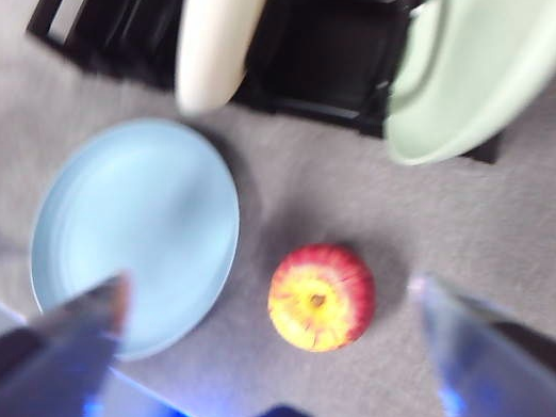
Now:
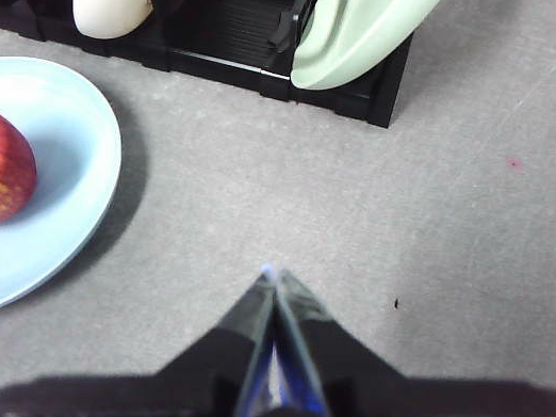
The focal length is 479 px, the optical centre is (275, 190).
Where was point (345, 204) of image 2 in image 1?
[447, 251]
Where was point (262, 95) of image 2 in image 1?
[361, 134]
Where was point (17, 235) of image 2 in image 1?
[169, 280]
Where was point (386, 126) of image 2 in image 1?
[493, 162]
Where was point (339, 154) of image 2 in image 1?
[440, 196]
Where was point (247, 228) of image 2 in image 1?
hidden
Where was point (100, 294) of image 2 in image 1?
[236, 332]
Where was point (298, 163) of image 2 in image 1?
[399, 207]
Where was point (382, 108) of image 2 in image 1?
[485, 151]
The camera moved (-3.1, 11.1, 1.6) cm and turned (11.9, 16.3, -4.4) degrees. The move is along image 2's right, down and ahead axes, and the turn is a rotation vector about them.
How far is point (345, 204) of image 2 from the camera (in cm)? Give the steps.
Same point in image 1: (447, 251)
Lens distortion: small
With the camera's turn undone = (447, 251) rotated by (-11.9, -16.3, 4.4) degrees = (299, 358)
Shift in y = 358 - 204 = 154 px
Pixels from centre = 358 - 190 = 168 px
Depth = (focal length × move down - pixels from centre × move ahead) / shift = (479 × 11.1 - 168 × 1.6) / 154 = (5316.9 - 268.8) / 154 = 5048.1 / 154 = 32.8 cm
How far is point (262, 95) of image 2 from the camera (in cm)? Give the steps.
Same point in image 1: (361, 134)
Lens distortion: small
With the camera's turn undone = (361, 134) rotated by (-11.9, -16.3, 4.4) degrees = (223, 236)
Shift in y = 236 - 95 = 141 px
Pixels from centre = 236 - 190 = 46 px
Depth = (focal length × move down - pixels from centre × move ahead) / shift = (479 × 11.1 - 46 × 1.6) / 141 = (5316.9 - 73.6) / 141 = 5243.3 / 141 = 37.2 cm
